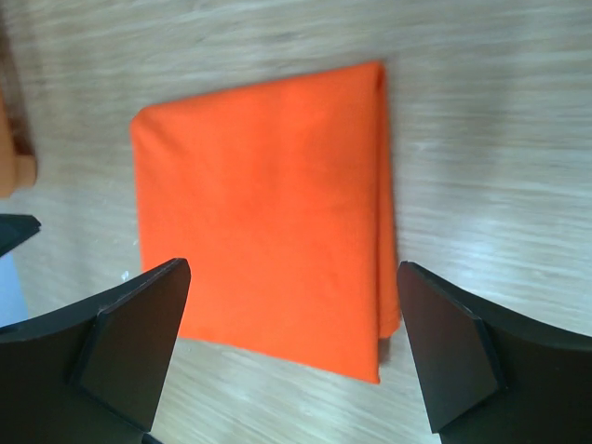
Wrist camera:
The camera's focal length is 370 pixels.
Could you work out the distance between the orange t-shirt near <263, 223> and pixel <269, 207>? Answer in millimeters. Leave out the unit. -> 14
Say the depth of the orange t-shirt near <263, 223>. Answer in millimeters. Leave out the unit. -> 266
Kindly provide the distance between pixel <348, 295> and pixel <311, 264>. Answer in millimeters. Leave out the unit. -> 33
Pixel <274, 418> closer than 100 mm to the lens? (yes/no) -> no
camera to pixel <324, 249> distance pls
Answer in millimeters. Leave out the unit. -> 247
From the camera, how far is pixel <117, 238>? Answer in millimeters. Leave out the unit. -> 426
Can you tell me whether pixel <348, 295> or pixel <69, 389> is closer to the camera? -> pixel <69, 389>
What's the depth to pixel <311, 264>? Answer in millimeters. Leave out the unit. -> 258
